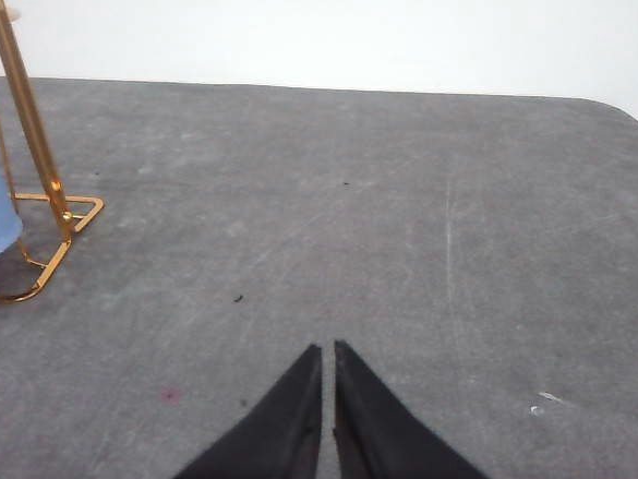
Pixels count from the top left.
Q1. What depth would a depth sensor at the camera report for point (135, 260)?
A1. Relative to the camera, point (135, 260) sits at a depth of 34.2 cm.

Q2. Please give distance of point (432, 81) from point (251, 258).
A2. The Euclidean distance from point (432, 81) to point (251, 258) measures 43.6 cm.

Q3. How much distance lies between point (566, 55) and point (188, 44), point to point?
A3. As the crow flies, point (566, 55) to point (188, 44) is 49.1 cm.

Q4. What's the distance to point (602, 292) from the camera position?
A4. The photo places point (602, 292) at a depth of 32.6 cm.

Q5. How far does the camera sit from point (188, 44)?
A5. The distance between the lens and point (188, 44) is 65.3 cm.

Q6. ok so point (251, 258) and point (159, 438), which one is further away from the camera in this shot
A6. Seen from the camera, of point (251, 258) and point (159, 438) the further one is point (251, 258).

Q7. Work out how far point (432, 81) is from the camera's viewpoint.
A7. Point (432, 81) lies at roughly 66.3 cm from the camera.

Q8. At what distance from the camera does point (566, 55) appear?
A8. Point (566, 55) is at a depth of 63.5 cm.

